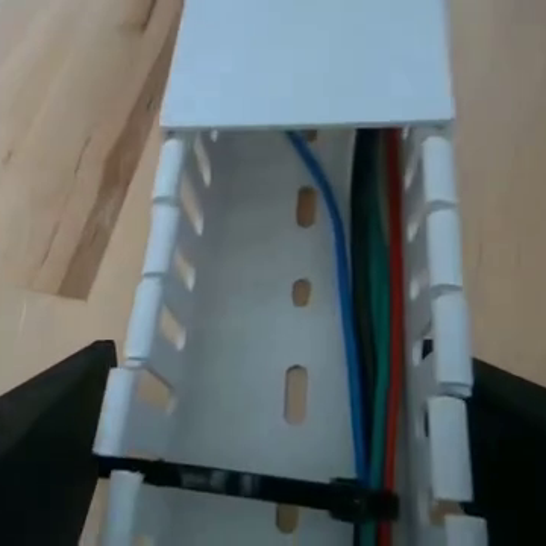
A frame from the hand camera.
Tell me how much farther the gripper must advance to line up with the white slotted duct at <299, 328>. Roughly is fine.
That'd be 0.01 metres.

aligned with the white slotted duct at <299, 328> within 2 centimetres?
Yes

